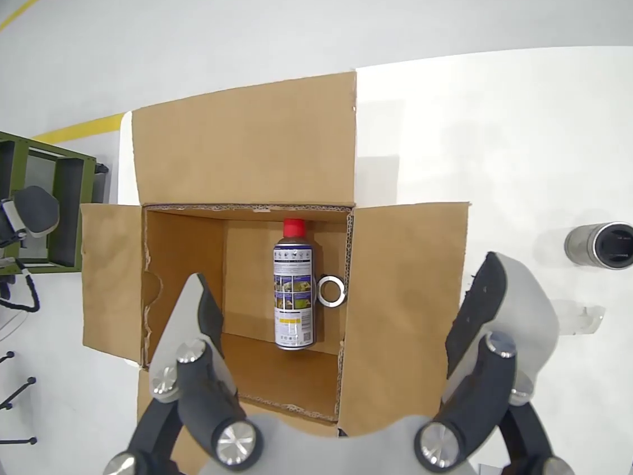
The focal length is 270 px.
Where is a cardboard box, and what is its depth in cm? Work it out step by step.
Position in the image: (232, 162)
Edge pixels: (255, 405), (289, 80)
Apparent span = √((289 - 255)² + (405 - 80)²) = 327 px
Real span ≈ 35.4 cm
Distance = focal length · real span / apparent span = 270 · 35.4 / 327 = 29.2 cm
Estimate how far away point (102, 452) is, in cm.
150.2
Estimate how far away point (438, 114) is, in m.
0.380
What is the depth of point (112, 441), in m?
1.469
